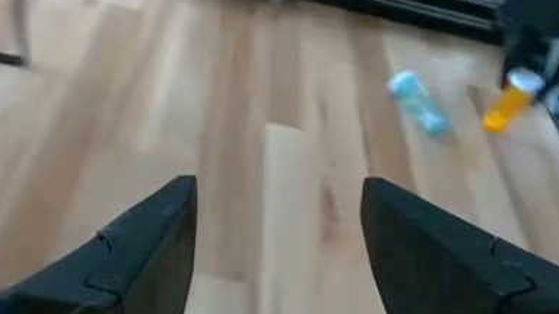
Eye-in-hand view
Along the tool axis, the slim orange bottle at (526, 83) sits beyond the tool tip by 30.9 centimetres.
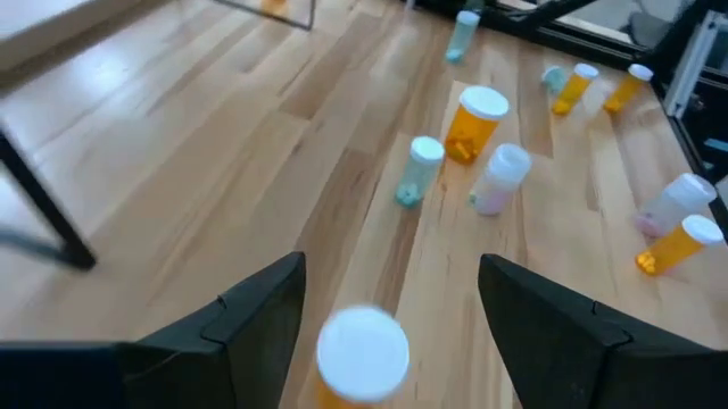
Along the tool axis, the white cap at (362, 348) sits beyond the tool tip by 4.7 centimetres.
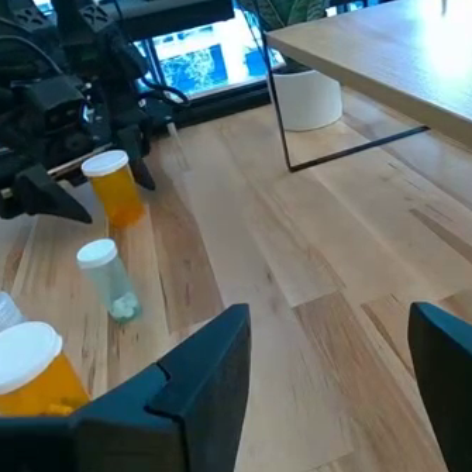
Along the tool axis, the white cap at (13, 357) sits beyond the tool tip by 10.4 centimetres.
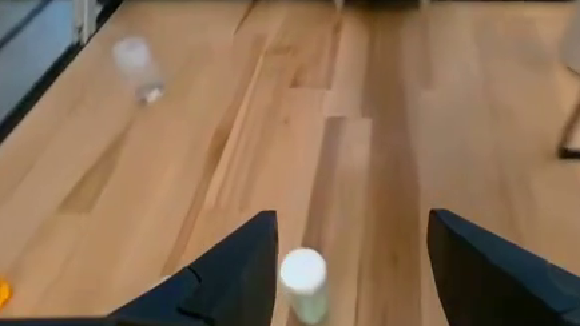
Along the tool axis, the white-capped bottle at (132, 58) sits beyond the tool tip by 32.8 centimetres.
